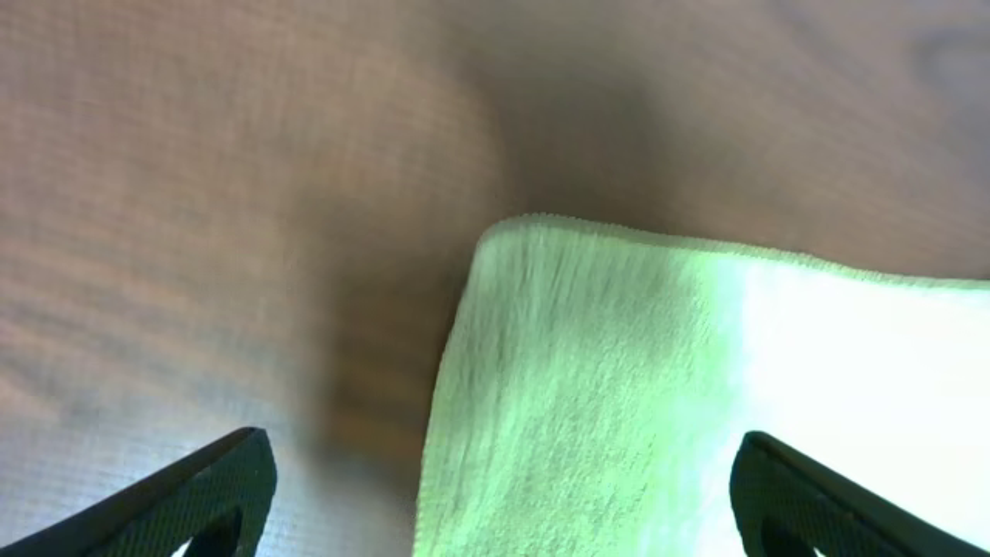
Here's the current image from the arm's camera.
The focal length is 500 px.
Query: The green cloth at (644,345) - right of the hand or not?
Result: yes
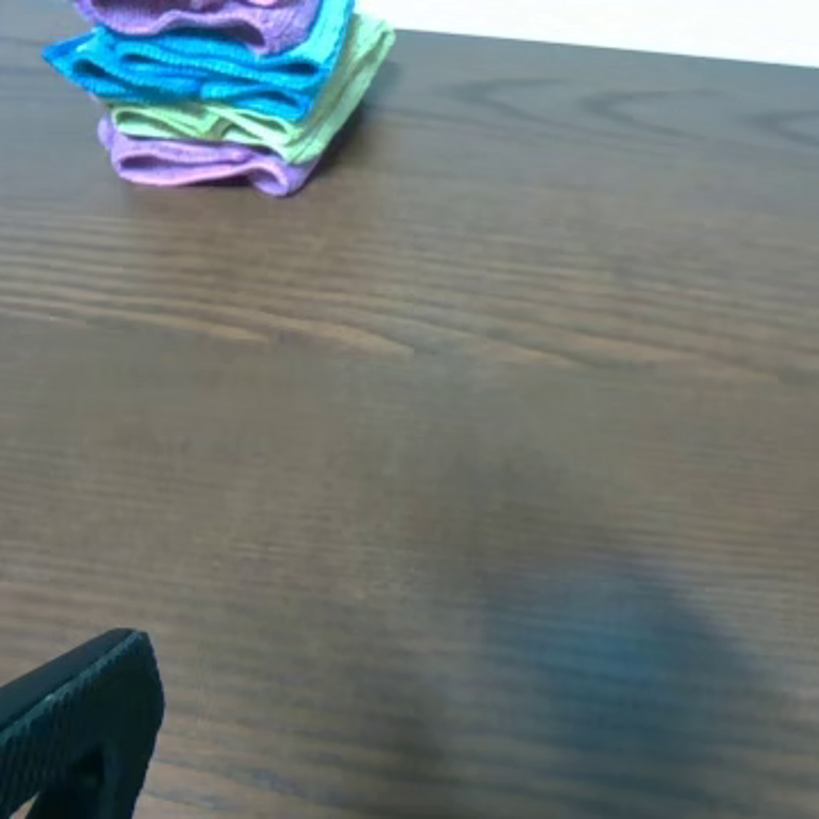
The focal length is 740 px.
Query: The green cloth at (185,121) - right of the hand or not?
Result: no
